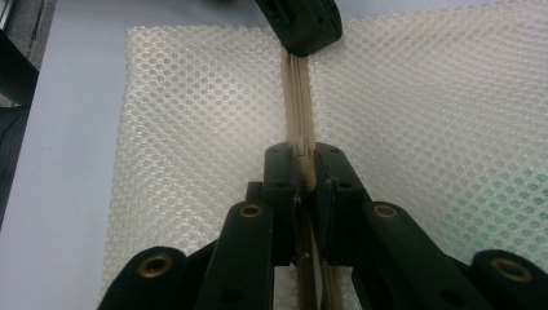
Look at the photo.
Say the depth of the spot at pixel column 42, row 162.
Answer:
The spot at pixel column 42, row 162 appears at a camera distance of 12.8 centimetres.
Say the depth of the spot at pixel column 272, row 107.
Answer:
The spot at pixel column 272, row 107 appears at a camera distance of 12.1 centimetres.
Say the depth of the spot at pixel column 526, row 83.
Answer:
The spot at pixel column 526, row 83 appears at a camera distance of 12.5 centimetres.
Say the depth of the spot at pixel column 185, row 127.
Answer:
The spot at pixel column 185, row 127 appears at a camera distance of 12.6 centimetres.
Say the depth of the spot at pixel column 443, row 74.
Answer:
The spot at pixel column 443, row 74 appears at a camera distance of 13.3 centimetres.
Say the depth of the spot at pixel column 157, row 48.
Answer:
The spot at pixel column 157, row 48 appears at a camera distance of 13.7 centimetres.
